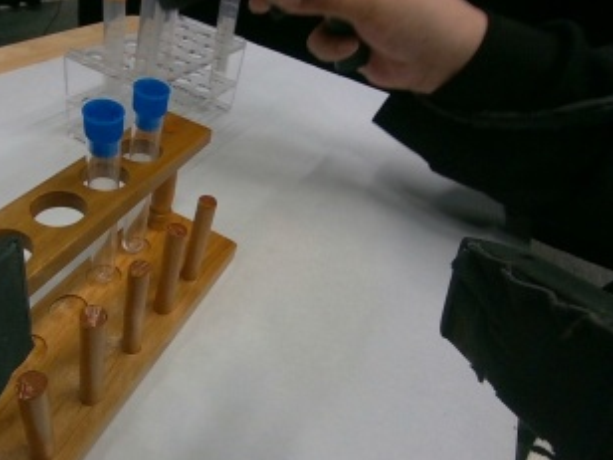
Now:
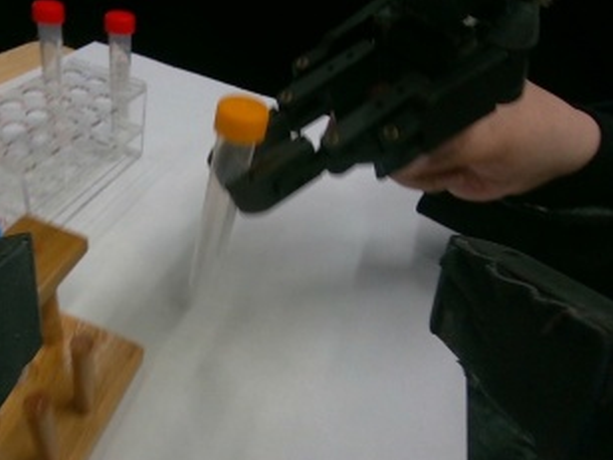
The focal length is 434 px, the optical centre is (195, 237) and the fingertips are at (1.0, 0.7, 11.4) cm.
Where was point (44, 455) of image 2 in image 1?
[161, 300]
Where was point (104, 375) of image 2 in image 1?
[206, 257]
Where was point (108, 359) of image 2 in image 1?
[209, 246]
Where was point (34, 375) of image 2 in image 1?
[148, 248]
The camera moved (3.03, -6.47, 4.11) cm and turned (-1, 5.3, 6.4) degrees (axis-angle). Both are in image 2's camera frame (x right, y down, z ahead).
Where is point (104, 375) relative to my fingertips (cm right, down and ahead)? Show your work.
Match in image 1: (206, 257)
Lens distortion: small
With the camera's turn undone = (206, 257) rotated by (1, -5.3, -6.4) degrees = (168, 250)
Shift in y = 250 - 375 = -125 px
Pixels from centre = 250 - 237 = 13 px
Depth = (focal length × move down - pixels from centre × move ahead) / shift = (434 × (-6.47) - 13 × 4.11) / (-125) = (-2807.98 - 53.43) / (-125) = -2861.41 / (-125) = 22.9 cm
Right of the camera = (x - centre x) × depth / focal length = (104 - 195) × 22.9 / 434 = -4.8 cm
Down from the camera = (y - centre y) × depth / focal length = (375 - 237) × 22.9 / 434 = 7.3 cm
From the fingertips = (right, down, depth) - fingertips = (-4.8, 7.3, 22.9) - (1.0, 0.7, 11.4) = (-5.8, 6.6, 11.5) cm
Between the fingers? no
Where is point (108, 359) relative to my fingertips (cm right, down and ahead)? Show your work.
Match in image 1: (209, 246)
Lens distortion: small
With the camera's turn undone = (209, 246) rotated by (1, -5.3, -6.4) degrees = (169, 239)
Shift in y = 239 - 359 = -120 px
Pixels from centre = 239 - 237 = 2 px
Depth = (focal length × move down - pixels from centre × move ahead) / shift = (434 × (-6.47) - 2 × 4.11) / (-120) = (-2807.98 - 8.22) / (-120) = -2816.2 / (-120) = 23.5 cm
Right of the camera = (x - centre x) × depth / focal length = (108 - 195) × 23.5 / 434 = -4.7 cm
Down from the camera = (y - centre y) × depth / focal length = (359 - 237) × 23.5 / 434 = 6.6 cm
From the fingertips = (right, down, depth) - fingertips = (-4.7, 6.6, 23.5) - (1.0, 0.7, 11.4) = (-5.7, 5.9, 12.1) cm
Between the fingers? no
